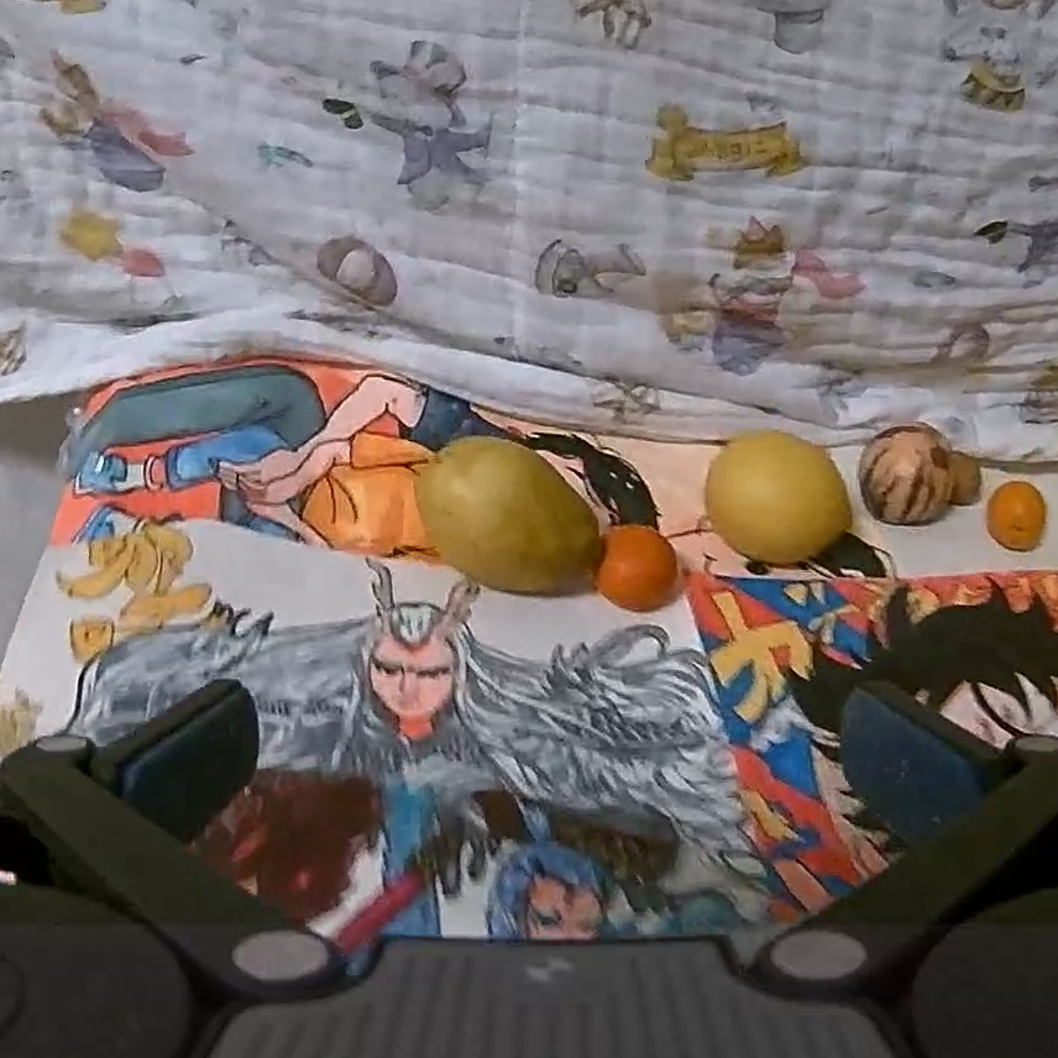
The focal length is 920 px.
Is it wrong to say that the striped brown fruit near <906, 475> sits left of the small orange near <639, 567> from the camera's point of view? Yes
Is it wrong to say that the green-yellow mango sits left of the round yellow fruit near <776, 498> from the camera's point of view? No
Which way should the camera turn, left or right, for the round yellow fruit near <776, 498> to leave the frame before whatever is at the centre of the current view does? Left
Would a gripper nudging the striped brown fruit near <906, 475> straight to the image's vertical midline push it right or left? Left
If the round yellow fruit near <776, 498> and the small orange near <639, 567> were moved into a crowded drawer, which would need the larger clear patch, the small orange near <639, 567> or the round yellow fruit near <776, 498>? The round yellow fruit
